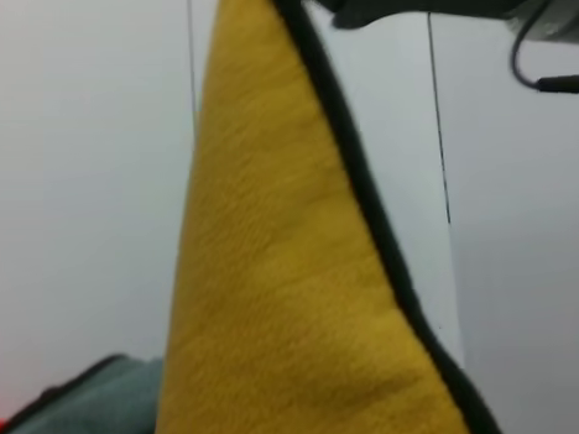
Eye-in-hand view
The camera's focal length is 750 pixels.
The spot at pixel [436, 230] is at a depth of 0.861m.
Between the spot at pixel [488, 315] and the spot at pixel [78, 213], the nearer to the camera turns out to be the spot at pixel [78, 213].
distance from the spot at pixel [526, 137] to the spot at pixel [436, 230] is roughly 0.141m
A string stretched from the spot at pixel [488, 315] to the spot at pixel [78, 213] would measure 0.487m.
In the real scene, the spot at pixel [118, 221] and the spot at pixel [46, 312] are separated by 0.089m, point to point.
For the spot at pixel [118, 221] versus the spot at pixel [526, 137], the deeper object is the spot at pixel [526, 137].
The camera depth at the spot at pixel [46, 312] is 0.511m.
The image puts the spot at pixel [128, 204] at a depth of 0.573m.
